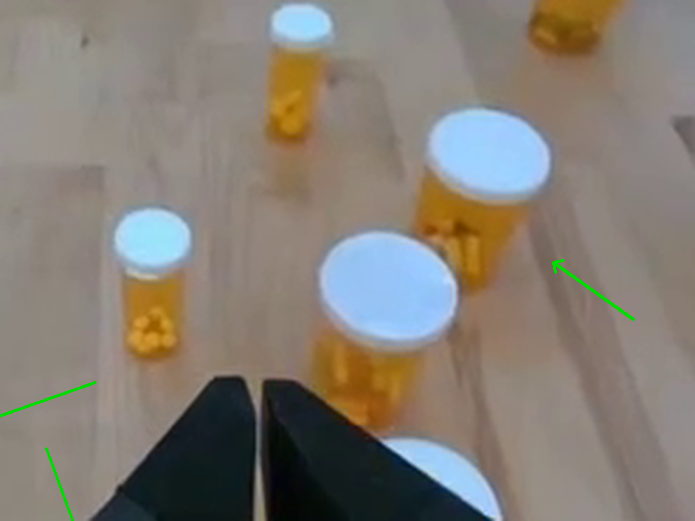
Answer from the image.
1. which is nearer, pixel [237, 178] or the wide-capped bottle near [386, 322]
the wide-capped bottle near [386, 322]
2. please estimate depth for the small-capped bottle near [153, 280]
30.8 cm
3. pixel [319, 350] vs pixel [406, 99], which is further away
pixel [406, 99]
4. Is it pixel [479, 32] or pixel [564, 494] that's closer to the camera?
pixel [564, 494]
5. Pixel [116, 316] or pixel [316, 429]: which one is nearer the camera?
pixel [316, 429]
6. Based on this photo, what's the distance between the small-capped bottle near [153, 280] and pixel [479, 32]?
28.0 cm
